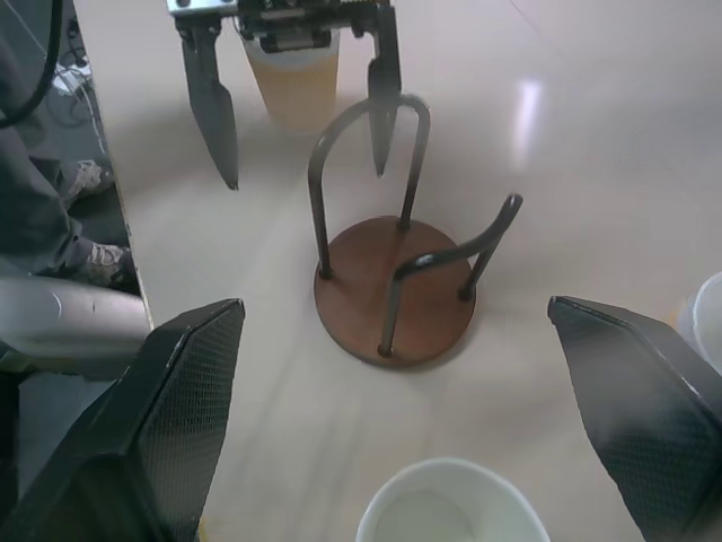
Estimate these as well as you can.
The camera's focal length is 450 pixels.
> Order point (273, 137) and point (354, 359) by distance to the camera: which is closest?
point (354, 359)
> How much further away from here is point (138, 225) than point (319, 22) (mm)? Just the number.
111
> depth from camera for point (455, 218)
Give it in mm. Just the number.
322
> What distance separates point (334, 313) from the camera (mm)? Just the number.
283
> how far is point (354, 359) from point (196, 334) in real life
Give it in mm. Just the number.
208
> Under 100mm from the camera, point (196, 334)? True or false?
true
